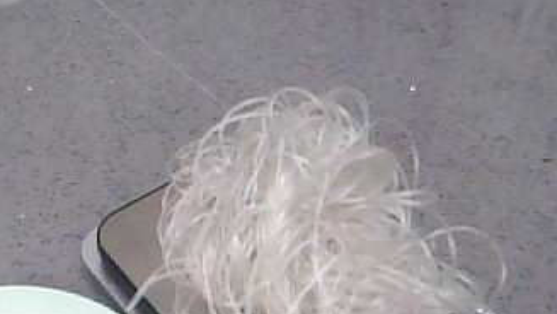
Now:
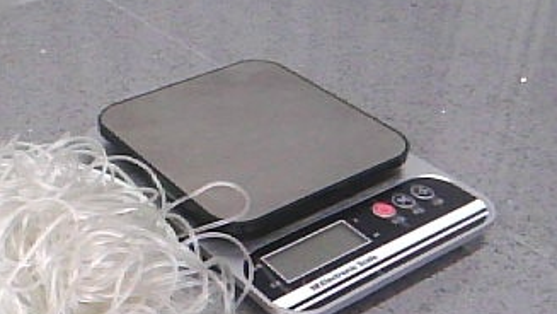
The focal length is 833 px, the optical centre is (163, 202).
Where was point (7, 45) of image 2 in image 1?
out of view
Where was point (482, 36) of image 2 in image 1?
[520, 53]
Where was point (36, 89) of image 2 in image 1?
[25, 149]
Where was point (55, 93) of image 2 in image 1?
[46, 155]
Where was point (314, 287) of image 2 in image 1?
out of view
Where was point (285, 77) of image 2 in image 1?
hidden
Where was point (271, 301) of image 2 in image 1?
out of view
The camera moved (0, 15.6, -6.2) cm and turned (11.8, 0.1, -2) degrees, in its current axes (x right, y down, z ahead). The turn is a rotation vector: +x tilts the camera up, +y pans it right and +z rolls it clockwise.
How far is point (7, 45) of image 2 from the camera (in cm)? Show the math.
Same point in image 1: out of view, so can't triangulate
Depth ≈ 66.9 cm
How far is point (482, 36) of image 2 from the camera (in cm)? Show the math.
Same point in image 1: (520, 53)
Lens distortion: small
Without the rotation = (520, 53) rotated by (-11.8, -0.1, 2) degrees = (515, 238)
Parallax in y = 238 - 36 = 202 px
Pixels from centre = 238 - 202 = 36 px
Depth = (focal length × move down - pixels from centre × move ahead) / parallax = (833 × 15.6 - 36 × (-6.2)) / 202 = (12994.8 - (-223.2)) / 202 = 13218 / 202 = 65.4 cm
